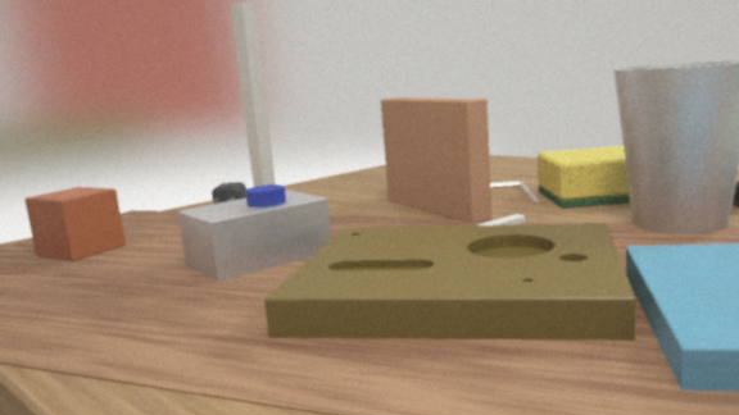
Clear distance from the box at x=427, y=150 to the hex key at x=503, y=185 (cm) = 5
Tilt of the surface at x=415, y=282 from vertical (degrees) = 90
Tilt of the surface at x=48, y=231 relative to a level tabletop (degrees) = 90
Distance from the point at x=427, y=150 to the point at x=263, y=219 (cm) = 16
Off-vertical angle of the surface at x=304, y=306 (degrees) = 1
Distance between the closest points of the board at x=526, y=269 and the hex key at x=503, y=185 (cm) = 14
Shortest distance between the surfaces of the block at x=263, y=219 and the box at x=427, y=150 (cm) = 10
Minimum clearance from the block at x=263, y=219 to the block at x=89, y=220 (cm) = 8
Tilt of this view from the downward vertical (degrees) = 78
